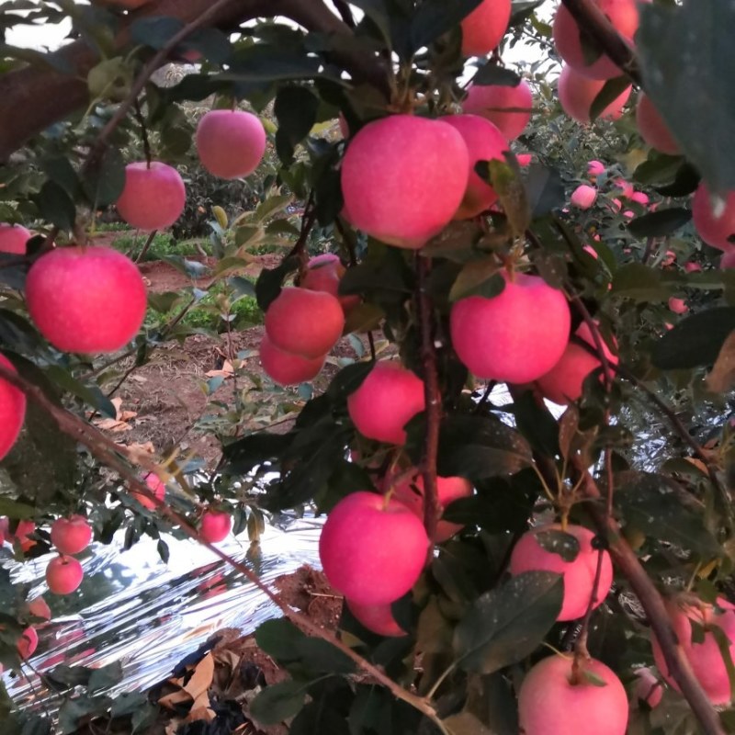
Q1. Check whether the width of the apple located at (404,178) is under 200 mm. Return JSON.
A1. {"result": true}

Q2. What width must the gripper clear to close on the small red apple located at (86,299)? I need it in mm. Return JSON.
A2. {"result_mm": 82}

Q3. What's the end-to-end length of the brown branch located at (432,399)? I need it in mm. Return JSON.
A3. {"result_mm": 210}

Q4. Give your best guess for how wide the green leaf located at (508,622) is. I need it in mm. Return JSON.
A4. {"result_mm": 50}

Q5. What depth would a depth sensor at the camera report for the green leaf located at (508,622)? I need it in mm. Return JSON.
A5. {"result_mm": 694}

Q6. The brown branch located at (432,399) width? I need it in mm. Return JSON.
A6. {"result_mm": 10}

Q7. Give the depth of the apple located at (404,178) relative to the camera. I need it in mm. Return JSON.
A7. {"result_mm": 634}

